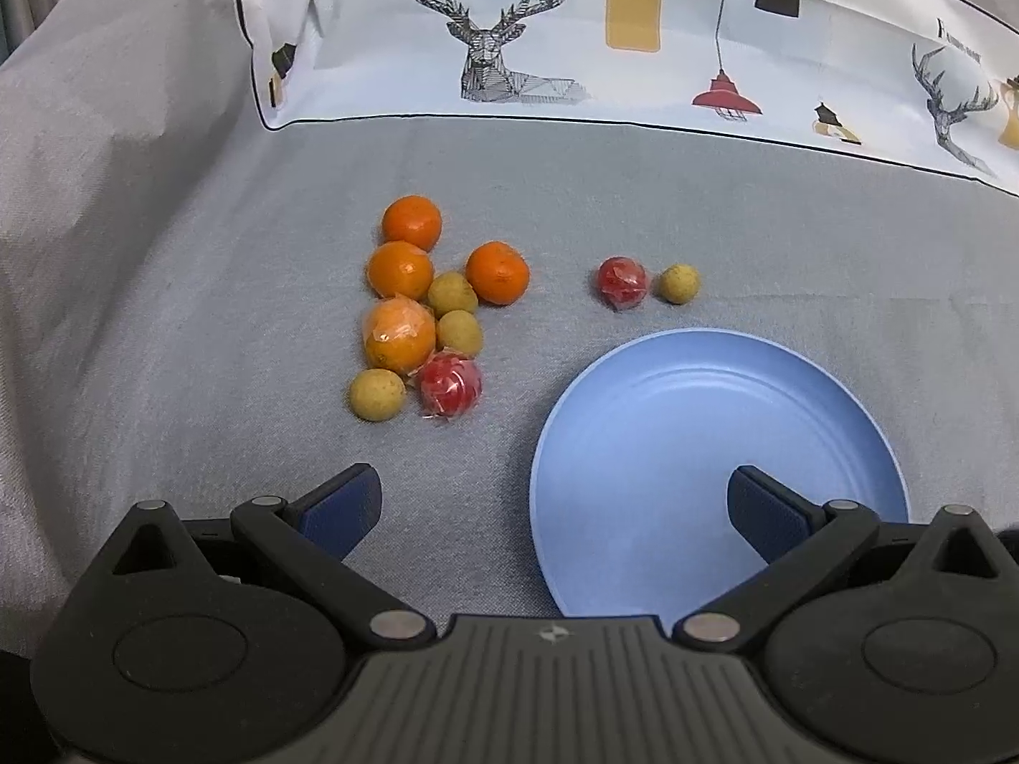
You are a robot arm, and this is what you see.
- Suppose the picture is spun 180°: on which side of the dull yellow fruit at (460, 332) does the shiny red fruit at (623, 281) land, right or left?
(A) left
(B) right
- A
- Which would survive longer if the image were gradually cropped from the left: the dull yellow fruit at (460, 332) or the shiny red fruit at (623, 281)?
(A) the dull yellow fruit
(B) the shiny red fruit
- B
